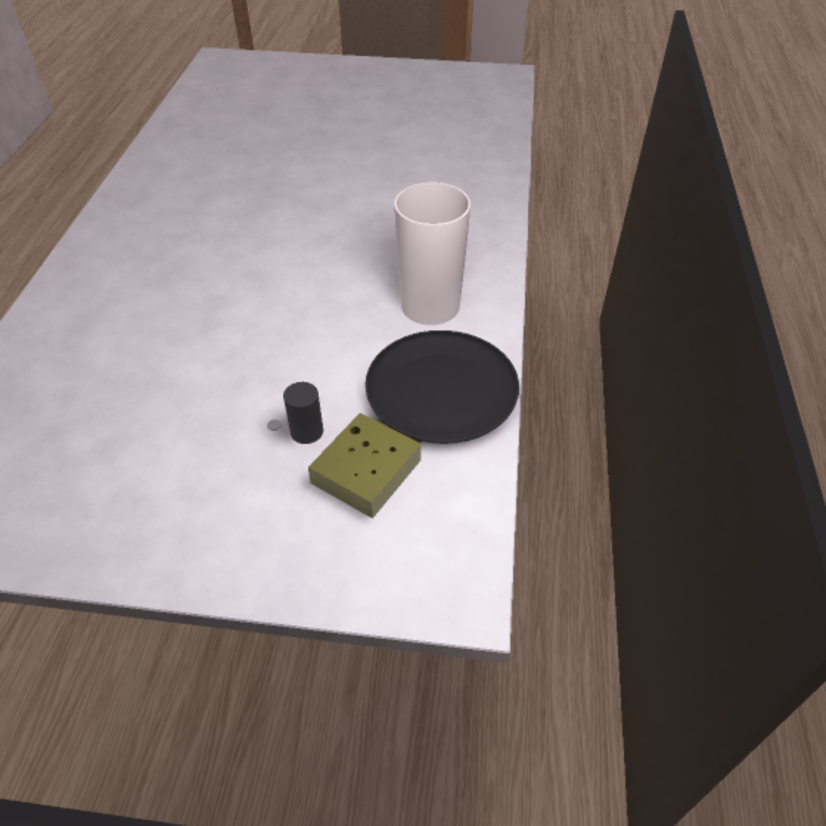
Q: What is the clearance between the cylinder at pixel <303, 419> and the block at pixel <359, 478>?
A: 1.5 inches.
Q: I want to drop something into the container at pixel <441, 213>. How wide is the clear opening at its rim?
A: 4.2 inches.
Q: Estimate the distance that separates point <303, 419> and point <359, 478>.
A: 4.7 inches.
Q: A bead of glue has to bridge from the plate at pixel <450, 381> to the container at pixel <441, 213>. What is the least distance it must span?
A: 1.3 inches.
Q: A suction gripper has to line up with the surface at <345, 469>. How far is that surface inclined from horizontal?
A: 0 degrees.
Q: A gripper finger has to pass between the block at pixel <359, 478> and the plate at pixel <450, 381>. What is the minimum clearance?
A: 0.5 inches.
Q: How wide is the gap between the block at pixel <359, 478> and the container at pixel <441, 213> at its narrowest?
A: 9.4 inches.
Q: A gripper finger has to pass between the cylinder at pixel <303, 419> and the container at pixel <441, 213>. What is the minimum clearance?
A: 9.9 inches.
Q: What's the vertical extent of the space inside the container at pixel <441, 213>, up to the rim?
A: 7.5 inches.
